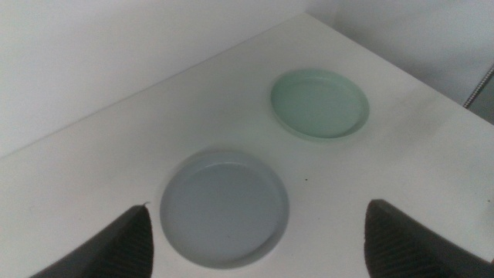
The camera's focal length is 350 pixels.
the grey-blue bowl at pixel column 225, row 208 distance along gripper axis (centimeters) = 36.2
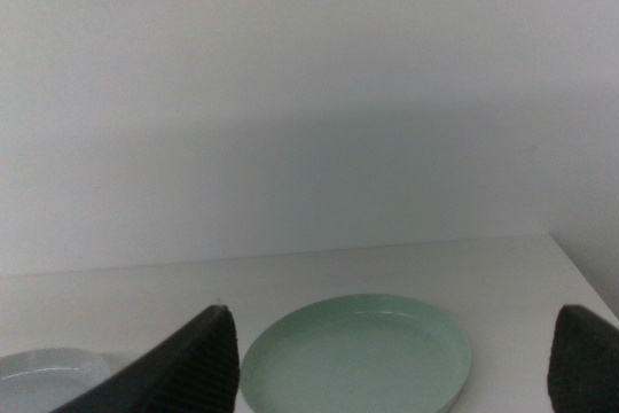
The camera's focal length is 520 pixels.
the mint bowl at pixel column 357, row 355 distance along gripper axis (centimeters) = 28.1
